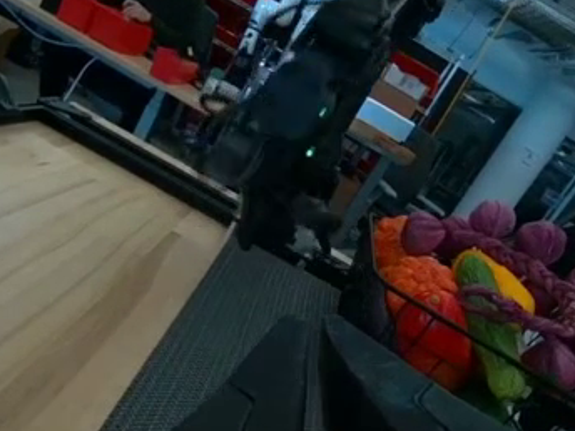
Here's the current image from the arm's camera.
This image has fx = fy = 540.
In this image, the depth of the surface at 520,111 is roughly 15 ft.
The camera is separated from the surface at 127,114 by 8 ft.
The depth of the surface at 530,182 is 15 ft.
The estimated depth of the surface at 413,176 from the camera is 12 ft.
